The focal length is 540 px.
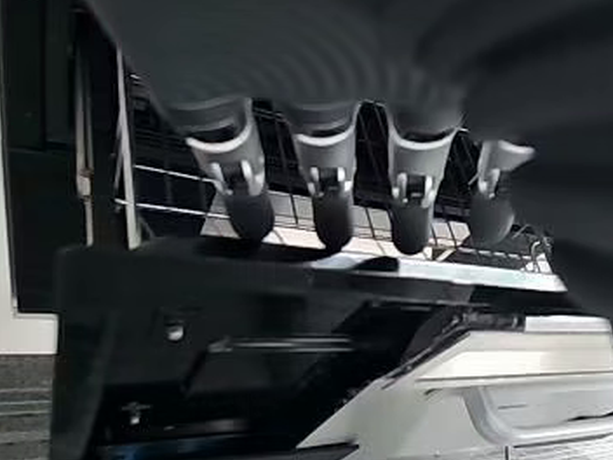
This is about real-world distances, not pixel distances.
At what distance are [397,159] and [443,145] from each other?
0.014 metres

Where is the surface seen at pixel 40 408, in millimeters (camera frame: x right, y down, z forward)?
(-304, 210, 676)

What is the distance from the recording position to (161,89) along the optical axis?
9.6cm

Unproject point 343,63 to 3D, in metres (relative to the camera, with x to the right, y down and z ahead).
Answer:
(0.005, -0.023, 0.081)

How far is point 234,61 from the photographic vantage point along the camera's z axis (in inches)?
3.40

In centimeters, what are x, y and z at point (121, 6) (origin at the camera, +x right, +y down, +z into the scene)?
(-2.3, -2.8, 8.2)

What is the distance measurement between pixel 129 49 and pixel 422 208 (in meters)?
0.108

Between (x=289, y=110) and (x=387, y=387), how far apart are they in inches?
6.55

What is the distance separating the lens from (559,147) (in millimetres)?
63

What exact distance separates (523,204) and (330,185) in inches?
3.93

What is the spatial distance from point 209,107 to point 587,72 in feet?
0.232

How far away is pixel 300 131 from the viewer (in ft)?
0.479

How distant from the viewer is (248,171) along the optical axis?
155 millimetres

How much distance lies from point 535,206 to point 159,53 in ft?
0.187

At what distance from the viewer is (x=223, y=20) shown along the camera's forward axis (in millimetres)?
79

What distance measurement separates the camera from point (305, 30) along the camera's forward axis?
77 mm

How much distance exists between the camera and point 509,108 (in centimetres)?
6.5

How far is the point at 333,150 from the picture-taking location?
0.154 meters
